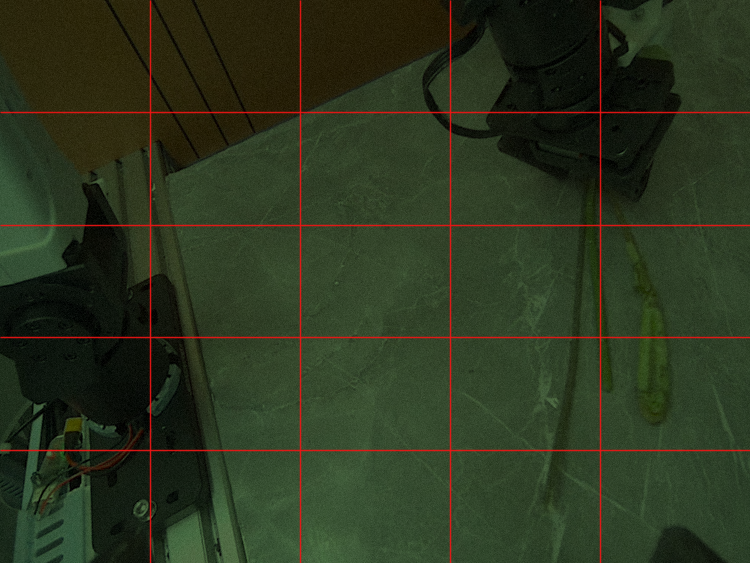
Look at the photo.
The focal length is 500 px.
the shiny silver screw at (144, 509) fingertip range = 273 mm
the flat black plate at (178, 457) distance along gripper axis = 177 mm
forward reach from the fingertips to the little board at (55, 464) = 191 mm
